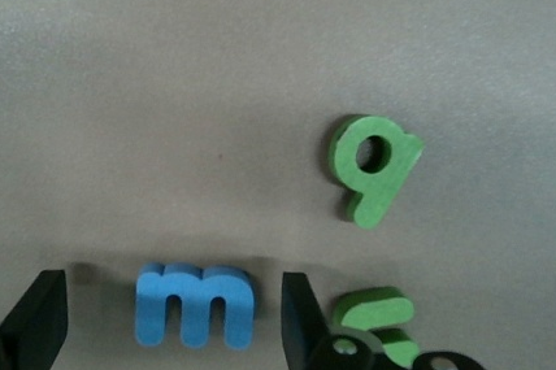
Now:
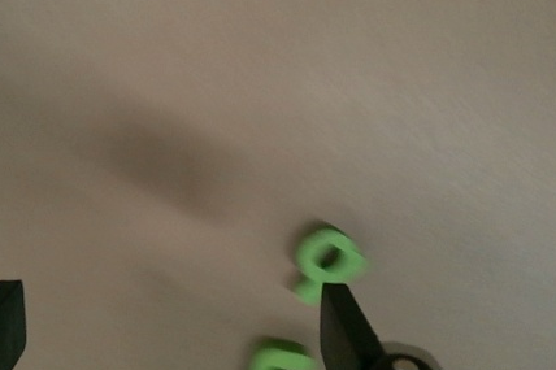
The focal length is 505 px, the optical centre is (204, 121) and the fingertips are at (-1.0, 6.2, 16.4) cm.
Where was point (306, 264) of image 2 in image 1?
[347, 174]
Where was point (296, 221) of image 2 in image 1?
[321, 122]
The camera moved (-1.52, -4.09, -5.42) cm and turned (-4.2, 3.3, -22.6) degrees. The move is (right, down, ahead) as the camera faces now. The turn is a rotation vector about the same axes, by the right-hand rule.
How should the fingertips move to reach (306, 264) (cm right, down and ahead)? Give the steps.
In image 1: (347, 174)
Lens distortion: small
With the camera's turn undone = (347, 174) rotated by (4.2, -3.3, 22.6) degrees = (292, 181)
Parallax in y = 181 - 264 = -83 px
Pixels from centre = 181 - 121 = 60 px
Depth = (focal length * move down - pixels from centre * move ahead) / parallax = (505 * (-4.09) - 60 * (-5.42)) / (-83) = (-2065.45 - (-325.2)) / (-83) = -1740.25 / (-83) = 21.0 cm
Right of the camera = (x - centre x) * depth / focal length = (306 - 204) * 21.0 / 505 = 4.2 cm
Down from the camera = (y - centre y) * depth / focal length = (264 - 121) * 21.0 / 505 = 5.9 cm
From the fingertips = (right, down, depth) - fingertips = (4.2, 5.9, 21.0) - (-1.0, 6.2, 16.4) = (5.2, -0.3, 4.6) cm
If I closed now, would that point be between the fingertips? no
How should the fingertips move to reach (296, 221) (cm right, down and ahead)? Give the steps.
In image 1: (321, 122)
Lens distortion: small
With the camera's turn undone = (321, 122) rotated by (4.2, -3.3, 22.6) degrees = (289, 125)
Parallax in y = 125 - 221 = -96 px
Pixels from centre = 125 - 121 = 4 px
Depth = (focal length * move down - pixels from centre * move ahead) / parallax = (505 * (-4.09) - 4 * (-5.42)) / (-96) = (-2065.45 - (-21.68)) / (-96) = -2043.77 / (-96) = 21.3 cm
Right of the camera = (x - centre x) * depth / focal length = (296 - 204) * 21.3 / 505 = 3.9 cm
Down from the camera = (y - centre y) * depth / focal length = (221 - 121) * 21.3 / 505 = 4.2 cm
From the fingertips = (right, down, depth) - fingertips = (3.9, 4.2, 21.3) - (-1.0, 6.2, 16.4) = (4.9, -2.0, 4.9) cm
If I closed now, would that point be between the fingertips? no
